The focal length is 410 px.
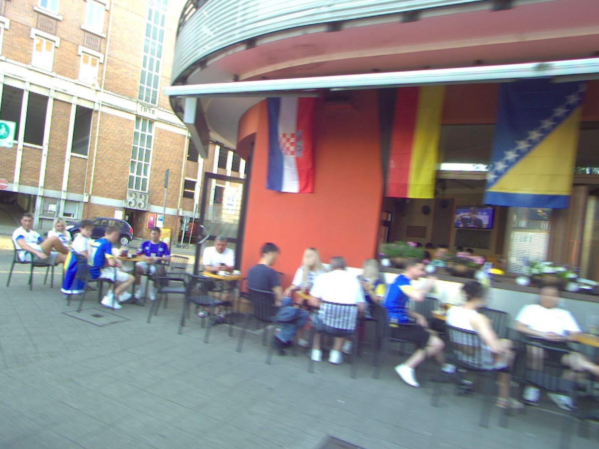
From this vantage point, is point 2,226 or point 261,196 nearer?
point 261,196

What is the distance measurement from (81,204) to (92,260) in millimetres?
23190

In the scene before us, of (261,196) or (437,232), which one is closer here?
(261,196)

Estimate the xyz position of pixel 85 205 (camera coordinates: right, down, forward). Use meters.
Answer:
(-14.00, -1.22, 26.08)

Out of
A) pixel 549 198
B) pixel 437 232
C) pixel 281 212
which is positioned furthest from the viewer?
pixel 437 232

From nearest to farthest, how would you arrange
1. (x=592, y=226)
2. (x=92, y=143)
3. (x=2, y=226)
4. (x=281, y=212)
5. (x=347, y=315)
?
(x=347, y=315), (x=592, y=226), (x=281, y=212), (x=2, y=226), (x=92, y=143)

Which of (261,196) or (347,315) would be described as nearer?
(347,315)

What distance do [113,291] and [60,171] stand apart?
74.8ft

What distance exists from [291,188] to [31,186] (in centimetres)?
2366

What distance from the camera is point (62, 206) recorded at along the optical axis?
25.2 meters

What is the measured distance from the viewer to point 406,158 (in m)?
5.80

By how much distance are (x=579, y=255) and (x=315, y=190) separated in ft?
11.8

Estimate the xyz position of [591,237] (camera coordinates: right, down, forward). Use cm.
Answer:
(387, 18, 578)

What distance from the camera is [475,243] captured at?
1379 centimetres

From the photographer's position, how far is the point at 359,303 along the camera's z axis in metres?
4.82

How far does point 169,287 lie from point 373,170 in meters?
3.49

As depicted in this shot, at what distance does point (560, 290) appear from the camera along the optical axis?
501 centimetres

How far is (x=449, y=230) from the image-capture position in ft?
47.7

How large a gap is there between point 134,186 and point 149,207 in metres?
1.71

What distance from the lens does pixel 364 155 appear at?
20.9ft

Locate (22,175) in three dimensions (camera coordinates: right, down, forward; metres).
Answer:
(-16.60, -2.83, 23.81)

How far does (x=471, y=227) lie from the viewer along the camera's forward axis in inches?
552

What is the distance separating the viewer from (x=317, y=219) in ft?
21.6
